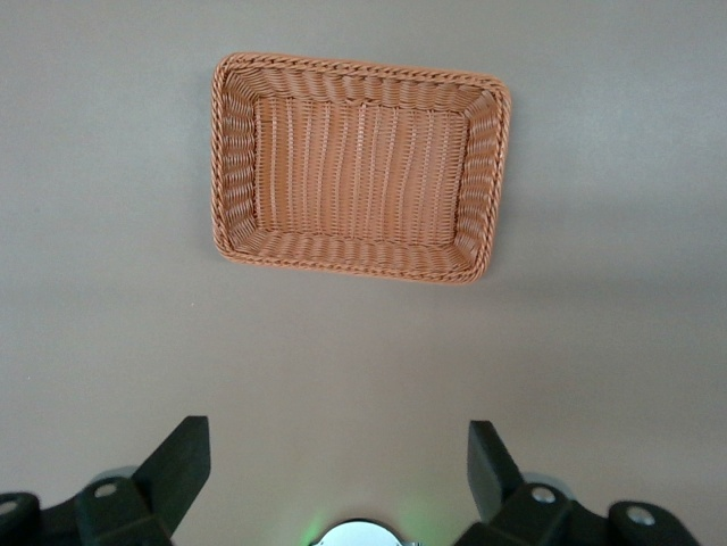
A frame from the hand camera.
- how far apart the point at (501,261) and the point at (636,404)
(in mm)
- ~305 millimetres
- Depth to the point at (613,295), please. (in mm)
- ~609 millimetres
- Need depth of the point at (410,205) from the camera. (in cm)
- ~59.0 centimetres
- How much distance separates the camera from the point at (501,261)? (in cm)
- ~60.3 centimetres
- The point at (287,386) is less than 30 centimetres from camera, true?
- no
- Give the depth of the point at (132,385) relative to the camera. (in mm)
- ~669 millimetres
